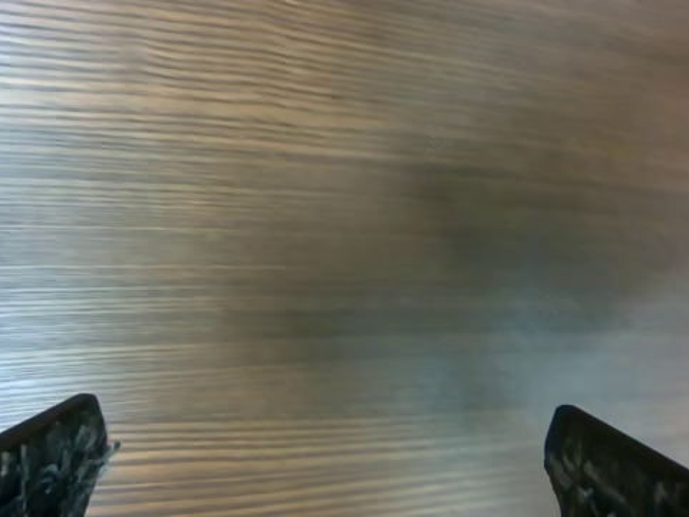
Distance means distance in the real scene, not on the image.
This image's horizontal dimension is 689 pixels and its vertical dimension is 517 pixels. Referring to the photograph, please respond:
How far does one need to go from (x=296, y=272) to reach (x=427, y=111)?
82 mm

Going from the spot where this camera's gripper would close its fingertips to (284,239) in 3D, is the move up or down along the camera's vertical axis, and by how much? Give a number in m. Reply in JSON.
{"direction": "up", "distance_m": 0.042}

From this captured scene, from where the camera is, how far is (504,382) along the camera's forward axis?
24.5cm

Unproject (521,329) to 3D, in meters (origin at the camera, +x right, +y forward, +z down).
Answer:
(0.089, 0.235, 0.036)

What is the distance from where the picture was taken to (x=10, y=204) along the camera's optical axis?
15.4 cm

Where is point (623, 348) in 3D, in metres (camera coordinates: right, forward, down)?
(0.155, 0.261, 0.050)

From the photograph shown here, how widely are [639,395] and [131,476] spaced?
0.28m

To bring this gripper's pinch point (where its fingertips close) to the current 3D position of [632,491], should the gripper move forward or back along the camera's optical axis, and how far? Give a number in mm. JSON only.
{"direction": "back", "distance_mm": 24}

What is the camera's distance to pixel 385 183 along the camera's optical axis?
0.618 ft

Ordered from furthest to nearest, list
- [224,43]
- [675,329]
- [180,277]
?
[675,329], [180,277], [224,43]

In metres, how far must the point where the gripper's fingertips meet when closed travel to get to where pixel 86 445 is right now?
0.05

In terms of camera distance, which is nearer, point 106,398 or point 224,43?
point 224,43

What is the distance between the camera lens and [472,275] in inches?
8.49

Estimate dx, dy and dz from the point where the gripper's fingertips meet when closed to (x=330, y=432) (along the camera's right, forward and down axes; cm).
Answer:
(-0.3, 13.1, 5.1)

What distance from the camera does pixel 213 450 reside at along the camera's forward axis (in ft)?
0.69

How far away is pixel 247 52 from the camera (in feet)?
0.52

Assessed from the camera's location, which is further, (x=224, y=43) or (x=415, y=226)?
(x=415, y=226)

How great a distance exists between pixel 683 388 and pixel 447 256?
0.20 metres

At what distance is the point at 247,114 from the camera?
165 mm

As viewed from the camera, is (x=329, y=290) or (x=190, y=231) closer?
(x=190, y=231)

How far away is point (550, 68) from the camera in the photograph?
0.625 feet

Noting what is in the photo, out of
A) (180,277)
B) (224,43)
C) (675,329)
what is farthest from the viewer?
(675,329)

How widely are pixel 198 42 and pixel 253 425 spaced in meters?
0.16

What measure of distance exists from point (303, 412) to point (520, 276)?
0.397 feet

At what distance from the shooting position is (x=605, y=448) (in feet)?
0.26

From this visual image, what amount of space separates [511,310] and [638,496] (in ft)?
0.54

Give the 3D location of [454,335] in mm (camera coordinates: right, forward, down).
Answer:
(53, 226, 37)
